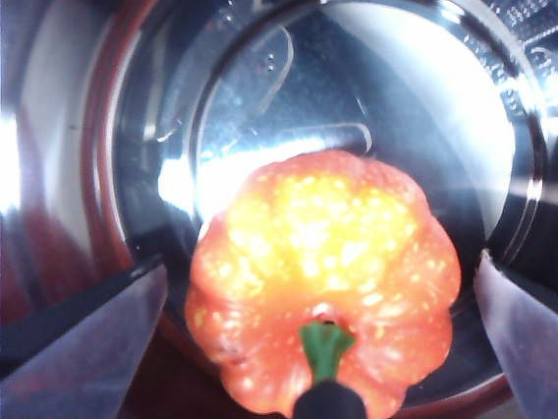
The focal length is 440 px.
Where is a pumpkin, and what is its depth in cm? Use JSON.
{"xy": [324, 285], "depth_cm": 10.0}
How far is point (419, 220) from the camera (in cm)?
10.9
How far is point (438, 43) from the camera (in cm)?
14.6
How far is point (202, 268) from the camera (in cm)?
10.4
